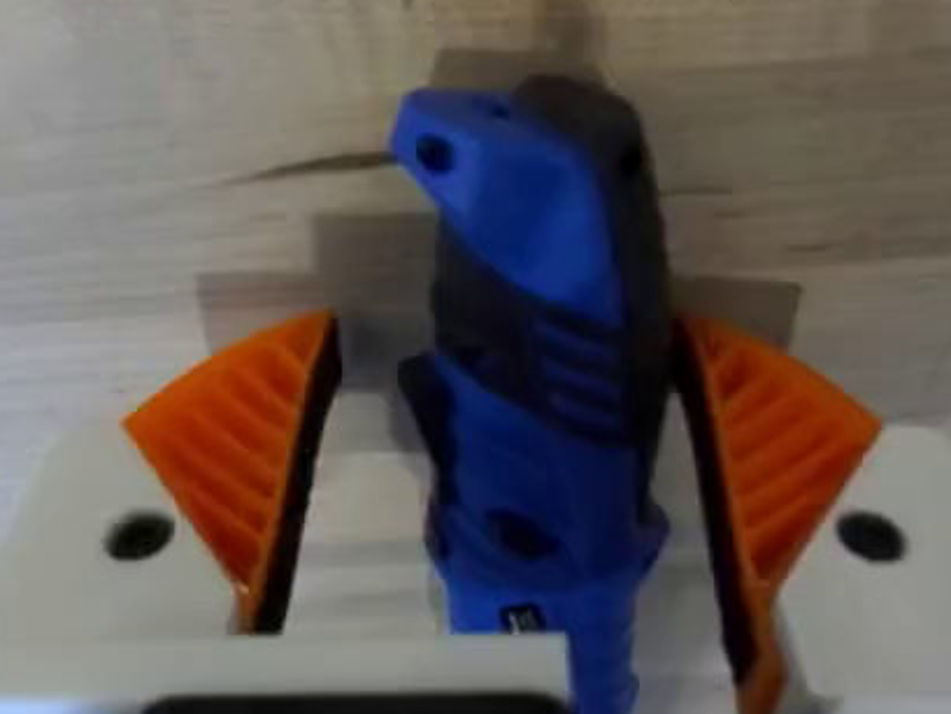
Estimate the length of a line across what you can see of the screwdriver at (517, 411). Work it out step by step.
Actual span ≈ 5.3 cm
Endpoints: (413, 415), (664, 407)
Span in the image = √((664 - 413)² + (415 - 407)²) = 251 px
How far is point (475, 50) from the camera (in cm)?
14.4
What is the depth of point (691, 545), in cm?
22.4
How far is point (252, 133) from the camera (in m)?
0.15
